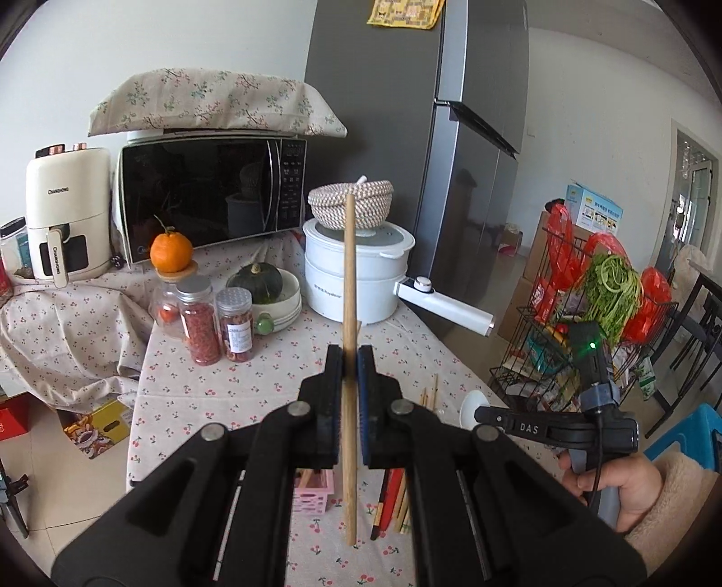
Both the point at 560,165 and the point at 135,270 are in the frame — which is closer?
the point at 135,270

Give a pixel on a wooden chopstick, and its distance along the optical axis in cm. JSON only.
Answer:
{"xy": [349, 271], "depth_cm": 15.5}

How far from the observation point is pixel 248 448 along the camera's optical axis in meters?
0.06

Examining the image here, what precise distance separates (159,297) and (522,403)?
788mm

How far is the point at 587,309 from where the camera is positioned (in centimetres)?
34.4

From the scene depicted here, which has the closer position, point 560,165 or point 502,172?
point 502,172

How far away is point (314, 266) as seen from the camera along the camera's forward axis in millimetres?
539

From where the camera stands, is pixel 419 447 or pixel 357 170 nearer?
pixel 419 447

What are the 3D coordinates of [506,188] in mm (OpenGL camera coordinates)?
(690, 416, -1025)

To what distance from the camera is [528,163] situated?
2148 mm

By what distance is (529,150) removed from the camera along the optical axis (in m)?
2.09

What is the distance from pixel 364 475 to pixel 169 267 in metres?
0.44

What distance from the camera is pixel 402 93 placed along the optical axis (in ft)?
1.93

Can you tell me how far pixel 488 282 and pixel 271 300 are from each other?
1199mm

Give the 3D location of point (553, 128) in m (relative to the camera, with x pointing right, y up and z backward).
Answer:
(1.976, 1.506, -1.822)

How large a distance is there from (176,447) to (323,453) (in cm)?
34.7

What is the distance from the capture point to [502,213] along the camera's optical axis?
109.4cm

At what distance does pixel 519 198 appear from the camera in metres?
2.32
